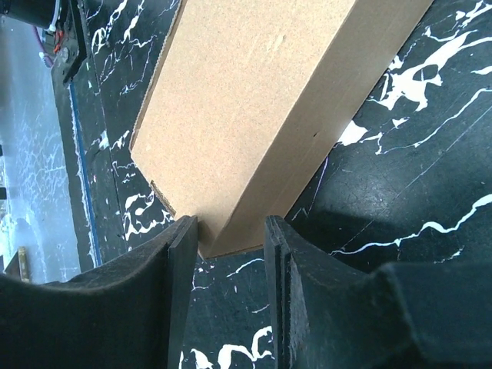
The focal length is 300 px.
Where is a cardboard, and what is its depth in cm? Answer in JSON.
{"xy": [260, 84], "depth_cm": 12.3}
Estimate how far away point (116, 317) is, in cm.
5.7
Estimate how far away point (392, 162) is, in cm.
13.9
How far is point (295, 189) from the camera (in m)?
0.159
